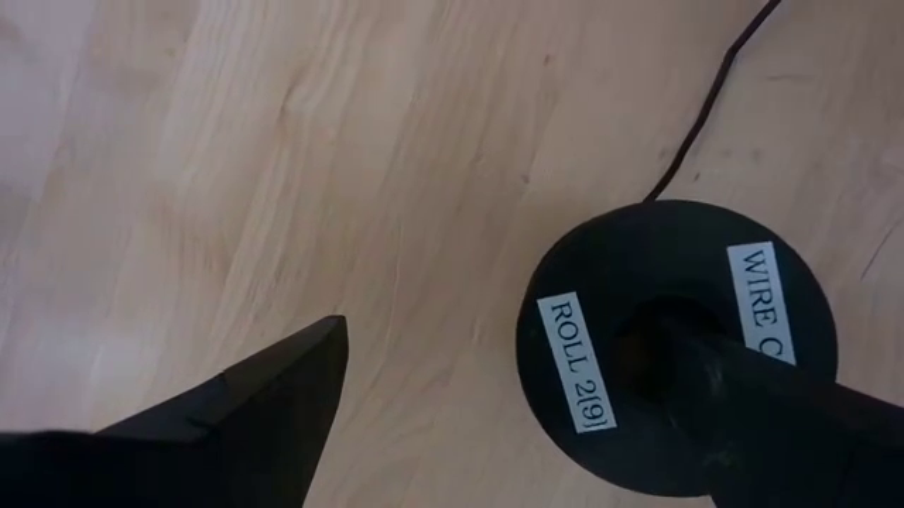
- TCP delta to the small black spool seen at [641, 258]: right 3.1 cm, up 2.0 cm and back 0.1 cm
